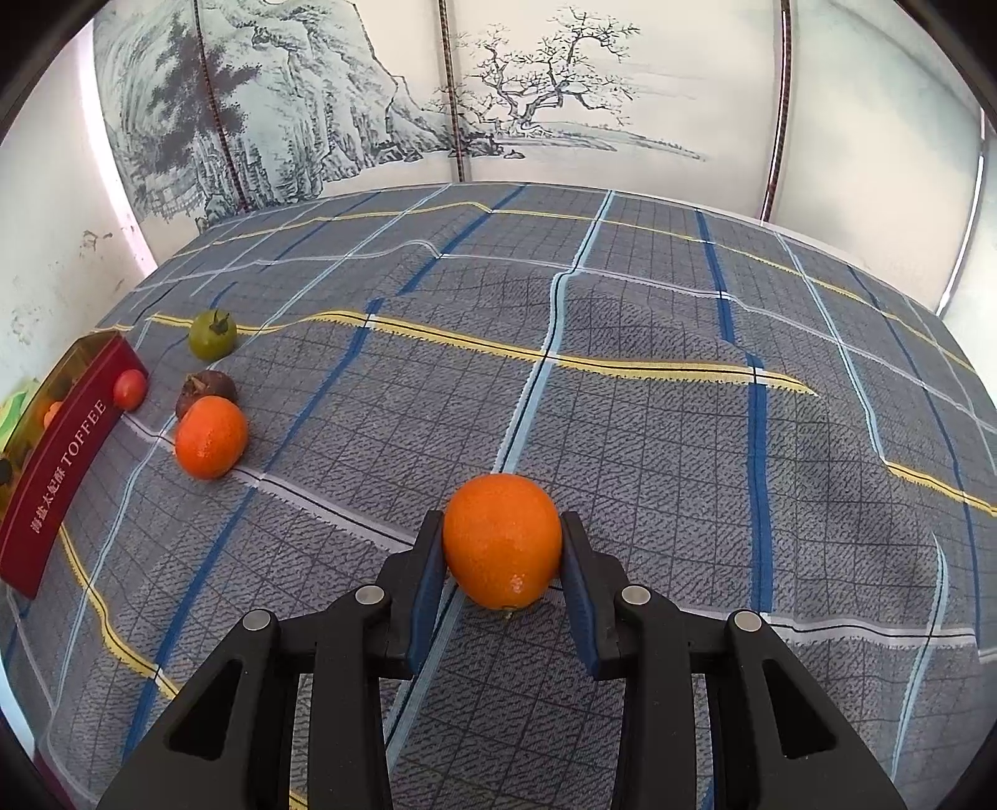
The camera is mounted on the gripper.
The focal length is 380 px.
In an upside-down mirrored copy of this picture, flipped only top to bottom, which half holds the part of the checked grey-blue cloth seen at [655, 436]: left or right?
Right
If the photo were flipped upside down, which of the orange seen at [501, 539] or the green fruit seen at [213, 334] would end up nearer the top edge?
The orange
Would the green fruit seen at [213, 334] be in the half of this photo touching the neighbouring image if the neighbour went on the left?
Yes
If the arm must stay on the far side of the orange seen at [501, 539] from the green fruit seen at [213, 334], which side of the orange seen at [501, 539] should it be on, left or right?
Right
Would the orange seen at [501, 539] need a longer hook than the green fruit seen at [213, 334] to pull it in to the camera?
No
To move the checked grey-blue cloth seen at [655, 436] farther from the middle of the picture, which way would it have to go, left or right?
Right
